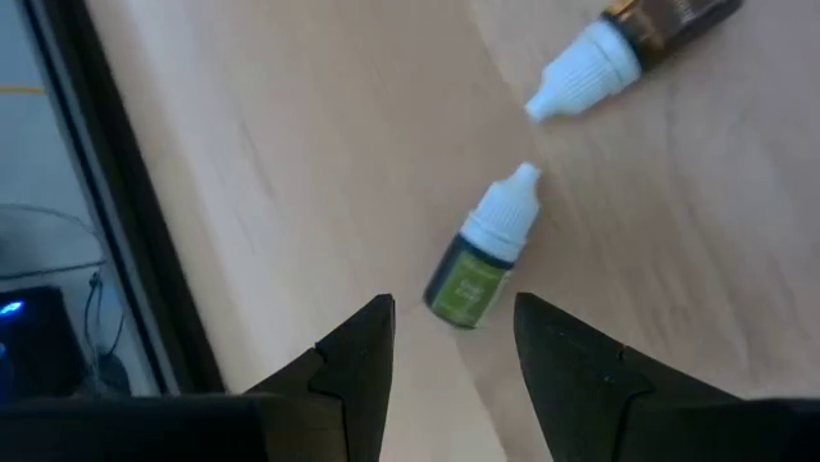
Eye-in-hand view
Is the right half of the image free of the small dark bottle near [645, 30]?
no
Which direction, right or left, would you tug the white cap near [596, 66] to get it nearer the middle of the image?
left
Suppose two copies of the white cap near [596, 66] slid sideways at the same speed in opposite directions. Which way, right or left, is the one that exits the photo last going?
left
